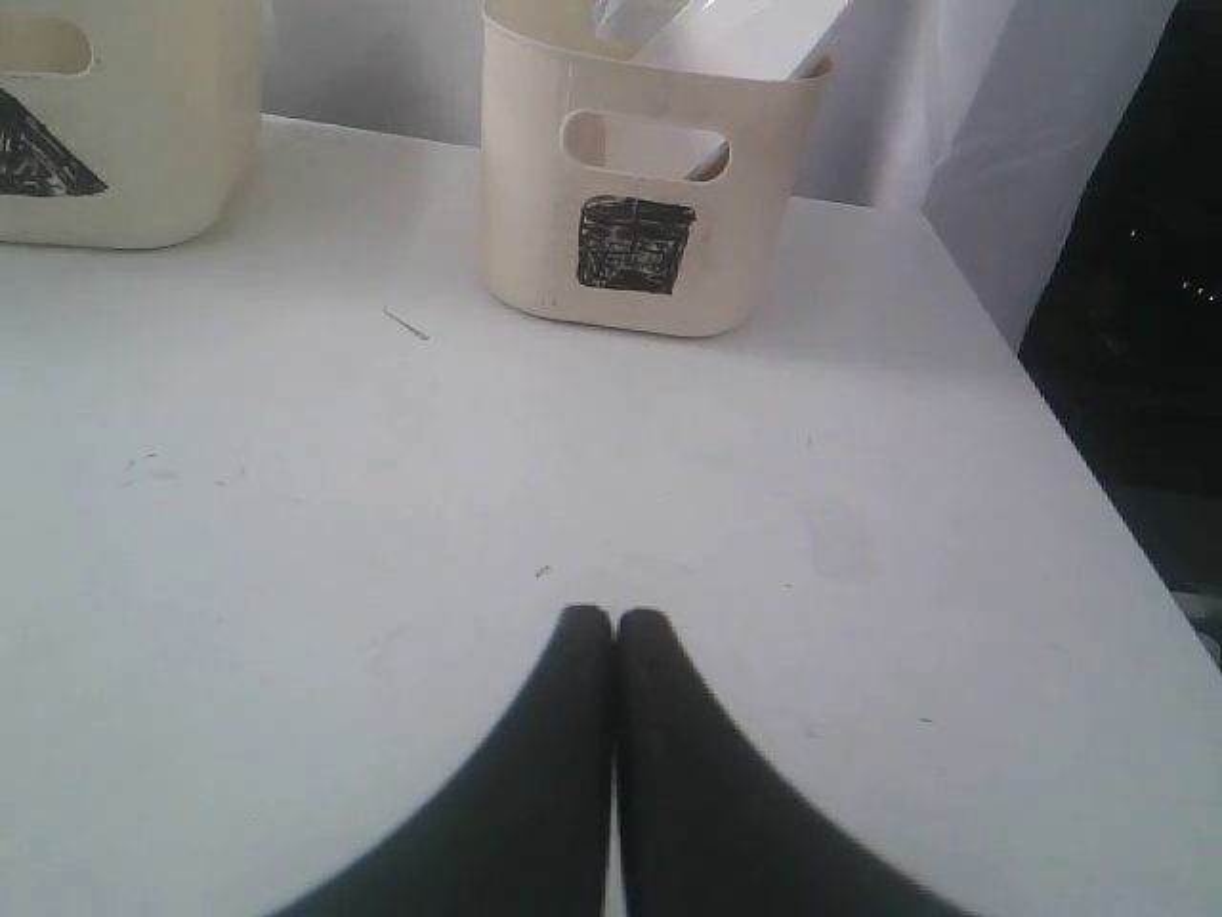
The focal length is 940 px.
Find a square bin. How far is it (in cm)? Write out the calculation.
Position in the image: (642, 213)
Edges: (483, 139), (783, 213)
Span in the image = √((783 - 483)² + (213 - 139)²) = 309 px
Real span ≈ 15.0 cm
Distance = focal length × real span / span in the image = 940 × 15.0 / 309 = 45.6 cm
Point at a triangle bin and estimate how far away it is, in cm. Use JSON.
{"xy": [113, 134], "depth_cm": 47.3}
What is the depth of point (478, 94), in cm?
74.6
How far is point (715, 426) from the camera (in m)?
0.468
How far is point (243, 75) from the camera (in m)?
0.517
